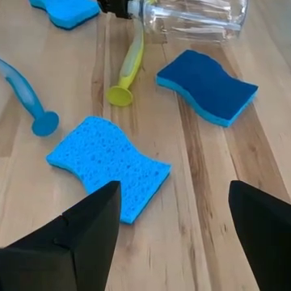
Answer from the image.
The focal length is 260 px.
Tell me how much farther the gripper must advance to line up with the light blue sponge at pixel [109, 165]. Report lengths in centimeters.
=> 12.6
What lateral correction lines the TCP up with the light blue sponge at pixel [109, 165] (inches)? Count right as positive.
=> -2.1
